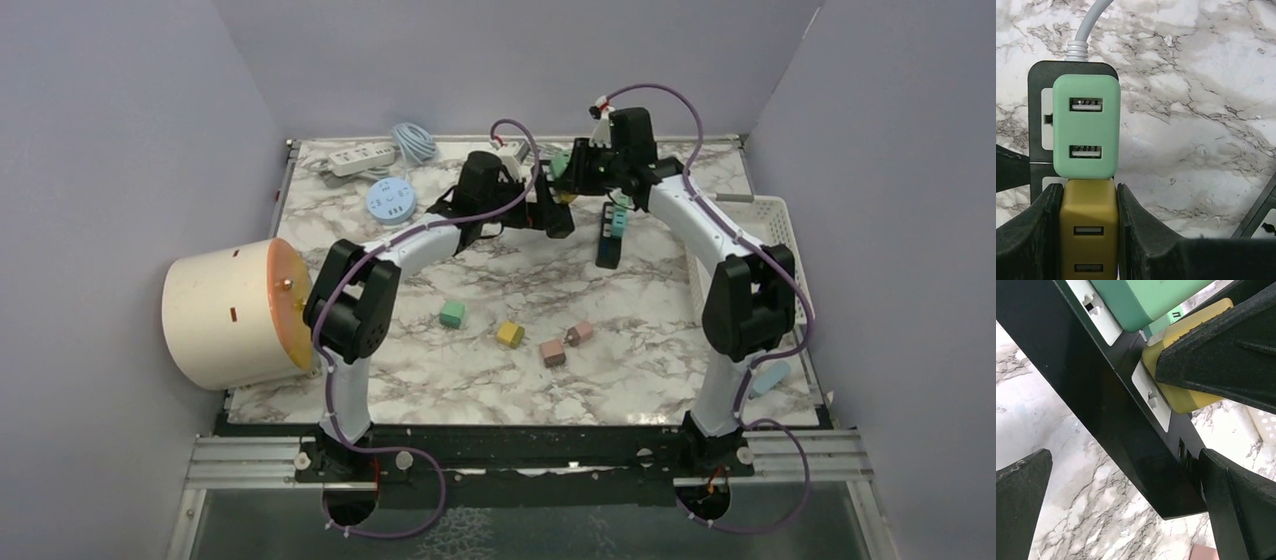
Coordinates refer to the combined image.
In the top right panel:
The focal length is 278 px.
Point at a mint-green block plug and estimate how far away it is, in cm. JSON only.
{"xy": [1087, 126], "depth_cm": 10.7}
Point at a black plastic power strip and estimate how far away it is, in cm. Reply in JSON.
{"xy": [1040, 75], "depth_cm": 14.7}
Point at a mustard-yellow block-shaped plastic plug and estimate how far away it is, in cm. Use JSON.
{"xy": [1088, 239], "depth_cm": 11.1}
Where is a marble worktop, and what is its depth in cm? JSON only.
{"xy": [1211, 96], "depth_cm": 28.0}
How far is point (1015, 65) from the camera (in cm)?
38.0
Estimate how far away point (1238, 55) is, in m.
0.269
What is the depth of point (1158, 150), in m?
0.301
